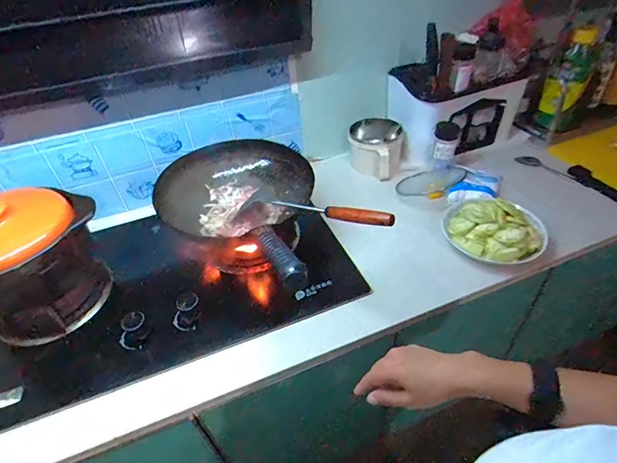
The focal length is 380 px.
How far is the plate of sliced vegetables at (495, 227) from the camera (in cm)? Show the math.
Edges: (442, 230), (547, 233)
True size: about 20.7 cm
Size in pixels = sqrt((547 - 442)^2 + (233 - 230)^2) = 105 px
Depth = focal length * true size / size in pixels = 380 * 20.7 / 105 = 74.9 cm
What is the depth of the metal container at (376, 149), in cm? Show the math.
Edges: (379, 117), (380, 180)
True size: about 16.1 cm
Size in pixels = sqrt((380 - 379)^2 + (180 - 117)^2) = 63 px
Depth = focal length * true size / size in pixels = 380 * 16.1 / 63 = 97.1 cm
